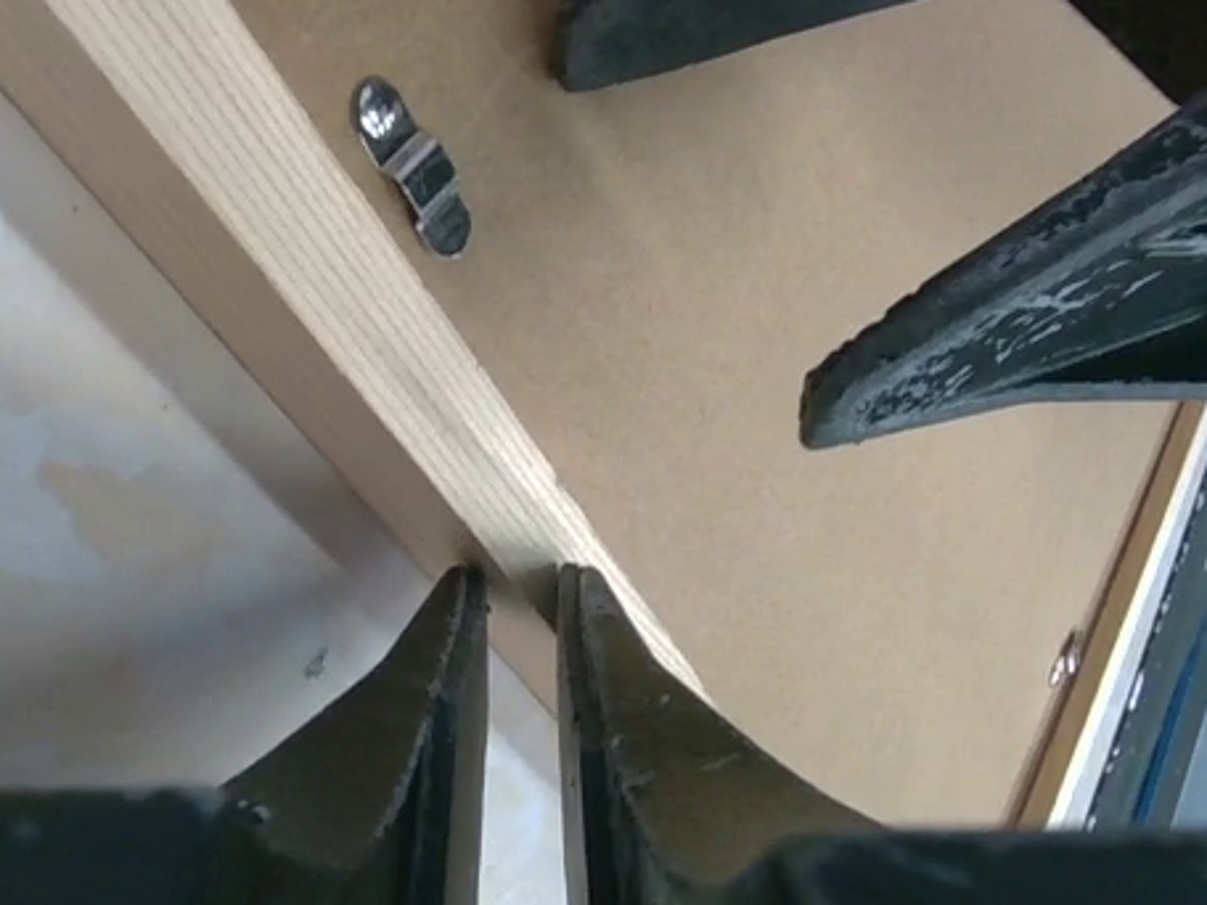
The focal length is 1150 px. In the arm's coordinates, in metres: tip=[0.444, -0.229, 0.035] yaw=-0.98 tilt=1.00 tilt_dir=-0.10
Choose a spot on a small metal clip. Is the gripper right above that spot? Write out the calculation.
Small metal clip: pixel (411, 157)
Where the gripper would land: (519, 590)
Offset right in the picture ≈ -0.014 m
Offset up in the picture ≈ 0.054 m
Picture right, in the arm's axes = (cos(yaw), sin(yaw)) = (cos(-0.98), sin(-0.98)) = (0.557, -0.830)
Picture up, in the arm's axes = (-sin(yaw), cos(yaw)) = (0.830, 0.557)
Move = offset right * picture right + offset up * picture up = -0.014 * (0.557, -0.830) + 0.054 * (0.830, 0.557) = (0.037, 0.042) m
Target = tip + move = (0.444, -0.229) + (0.037, 0.042) = (0.481, -0.187) m
Length of the move = sqrt(0.037^2 + 0.042^2) = 0.056 m
Lined up (within 0.02 m)? 0.056 >= 0.02, so no
